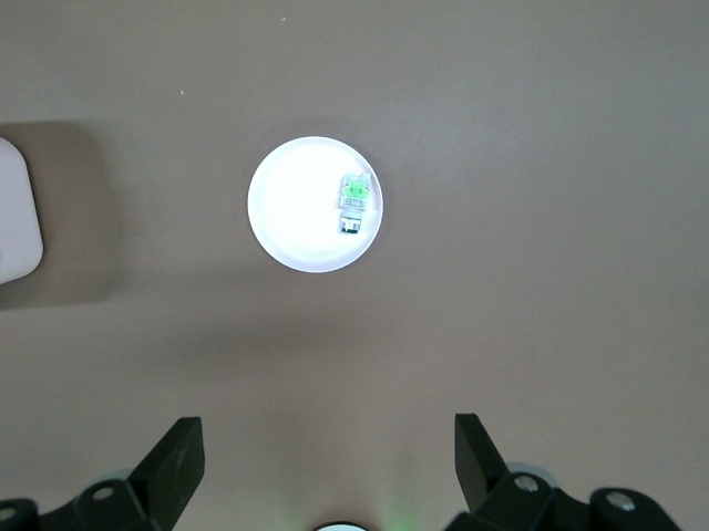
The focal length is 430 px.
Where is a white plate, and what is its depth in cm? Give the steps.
Location: (288, 210)
Edges: (315, 136), (315, 272)
Apparent size = 272 - 136 = 136 px
Actual size ~ 18.5 cm
Depth = focal length * actual size / apparent size = 430 * 18.5 / 136 = 58.5 cm
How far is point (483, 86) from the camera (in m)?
0.572
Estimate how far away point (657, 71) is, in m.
0.567
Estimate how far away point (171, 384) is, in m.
0.647
